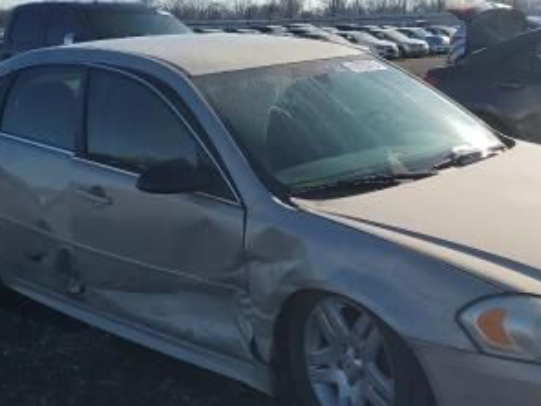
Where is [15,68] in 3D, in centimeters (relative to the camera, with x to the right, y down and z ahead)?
(-135, -71, 499)

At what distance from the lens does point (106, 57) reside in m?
4.42

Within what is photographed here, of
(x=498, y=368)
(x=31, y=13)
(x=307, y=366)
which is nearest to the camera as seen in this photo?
(x=498, y=368)

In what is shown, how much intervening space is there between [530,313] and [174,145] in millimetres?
1682

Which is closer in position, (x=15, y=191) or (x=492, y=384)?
(x=492, y=384)

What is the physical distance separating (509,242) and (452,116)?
1.48 m

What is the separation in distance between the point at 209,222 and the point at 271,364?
1.92 ft

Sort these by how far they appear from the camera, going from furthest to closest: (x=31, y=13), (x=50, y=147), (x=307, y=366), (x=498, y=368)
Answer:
(x=31, y=13)
(x=50, y=147)
(x=307, y=366)
(x=498, y=368)

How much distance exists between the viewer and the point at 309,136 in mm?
3892

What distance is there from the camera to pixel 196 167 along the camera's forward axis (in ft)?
12.1

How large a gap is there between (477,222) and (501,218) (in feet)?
0.35

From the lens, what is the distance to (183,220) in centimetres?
375

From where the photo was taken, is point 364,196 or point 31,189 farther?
point 31,189

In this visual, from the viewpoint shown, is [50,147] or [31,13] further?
[31,13]

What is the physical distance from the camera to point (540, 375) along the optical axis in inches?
111

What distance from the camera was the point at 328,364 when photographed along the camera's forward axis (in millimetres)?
3369

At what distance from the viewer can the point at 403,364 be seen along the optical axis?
10.1ft

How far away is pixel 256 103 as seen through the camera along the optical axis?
3.95 metres

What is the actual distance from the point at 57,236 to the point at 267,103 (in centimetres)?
121

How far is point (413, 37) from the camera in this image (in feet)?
159

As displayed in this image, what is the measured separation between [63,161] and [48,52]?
2.47 feet

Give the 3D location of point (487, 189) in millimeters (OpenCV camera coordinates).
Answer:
(843, -54, 3667)

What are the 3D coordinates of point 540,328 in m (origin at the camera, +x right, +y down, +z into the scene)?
(0.81, 0.37, 2.85)
